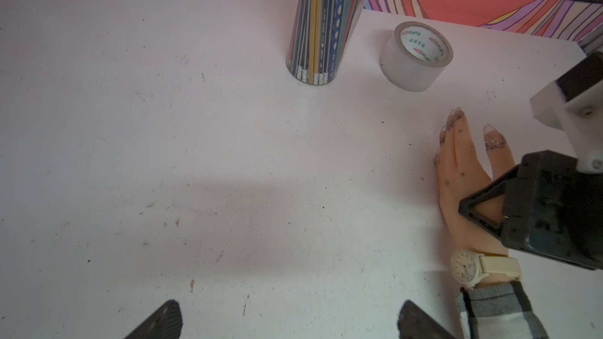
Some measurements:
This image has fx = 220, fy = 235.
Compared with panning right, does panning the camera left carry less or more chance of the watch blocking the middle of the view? less
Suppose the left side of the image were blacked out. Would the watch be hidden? no
